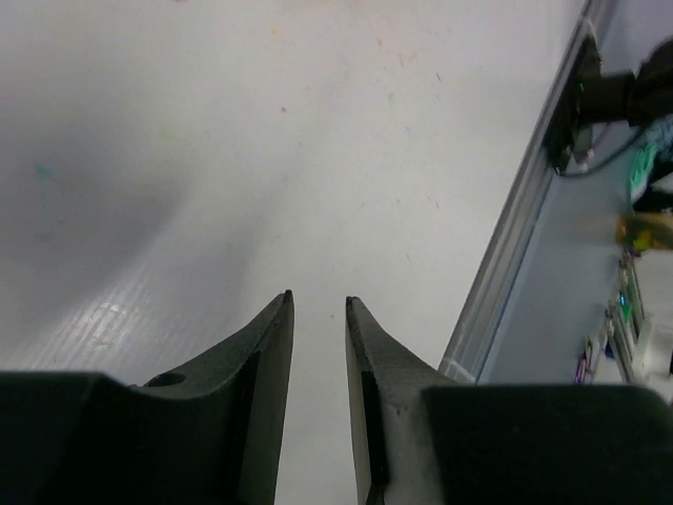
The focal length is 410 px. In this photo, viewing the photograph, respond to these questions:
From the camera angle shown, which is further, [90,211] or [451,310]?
[451,310]

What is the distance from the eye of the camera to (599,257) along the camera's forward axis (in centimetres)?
75.8

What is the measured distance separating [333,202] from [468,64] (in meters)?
0.21

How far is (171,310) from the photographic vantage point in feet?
0.70

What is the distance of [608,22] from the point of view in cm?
63.6

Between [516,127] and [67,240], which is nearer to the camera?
[67,240]

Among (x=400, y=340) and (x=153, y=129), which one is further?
(x=400, y=340)

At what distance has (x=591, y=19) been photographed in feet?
1.90

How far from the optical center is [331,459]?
314 mm

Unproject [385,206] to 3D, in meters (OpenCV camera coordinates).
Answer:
(0.039, -0.038, 0.322)

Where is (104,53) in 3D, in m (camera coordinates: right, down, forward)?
(-0.101, -0.089, 0.179)

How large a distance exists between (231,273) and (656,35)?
35.25 inches

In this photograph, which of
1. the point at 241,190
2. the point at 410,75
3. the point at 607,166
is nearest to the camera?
the point at 241,190

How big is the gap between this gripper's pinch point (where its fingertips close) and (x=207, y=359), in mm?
66

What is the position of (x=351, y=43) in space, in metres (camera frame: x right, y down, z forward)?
(0.011, -0.143, 0.277)

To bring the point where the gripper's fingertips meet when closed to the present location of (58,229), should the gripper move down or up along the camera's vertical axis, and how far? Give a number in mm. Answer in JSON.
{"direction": "up", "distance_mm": 29}

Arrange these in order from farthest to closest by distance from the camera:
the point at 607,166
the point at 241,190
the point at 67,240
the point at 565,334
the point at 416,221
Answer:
the point at 607,166 > the point at 565,334 > the point at 416,221 > the point at 241,190 > the point at 67,240

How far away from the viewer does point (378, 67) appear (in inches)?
11.70

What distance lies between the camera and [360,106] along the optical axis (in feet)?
0.95

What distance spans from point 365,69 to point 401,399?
0.29m

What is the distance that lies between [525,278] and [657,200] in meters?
0.54

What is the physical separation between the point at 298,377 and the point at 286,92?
184 millimetres

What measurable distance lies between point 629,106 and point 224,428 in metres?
0.60

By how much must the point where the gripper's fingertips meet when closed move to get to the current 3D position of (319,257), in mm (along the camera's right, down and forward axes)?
(-5, -16, 131)

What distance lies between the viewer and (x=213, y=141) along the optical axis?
21.8 centimetres

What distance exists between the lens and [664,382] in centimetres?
98.9

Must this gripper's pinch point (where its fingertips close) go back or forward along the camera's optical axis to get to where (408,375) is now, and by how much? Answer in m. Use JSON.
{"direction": "back", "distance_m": 0.070}
